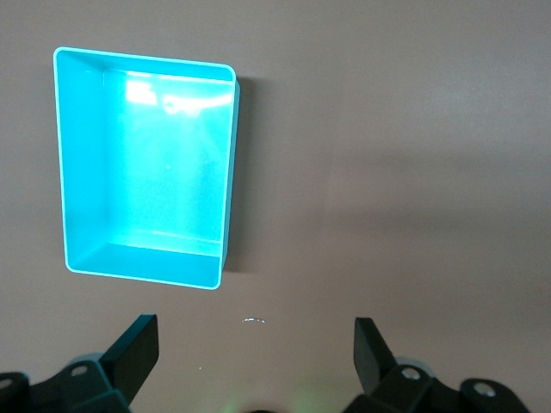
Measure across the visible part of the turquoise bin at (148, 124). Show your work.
Physical span ≈ 24.1 cm
Edge pixels: (60, 162), (231, 175)
Span in the image = √((231 - 60)² + (175 - 162)²) = 171 px
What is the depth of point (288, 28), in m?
0.501
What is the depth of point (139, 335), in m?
0.131
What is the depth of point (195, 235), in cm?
59.4
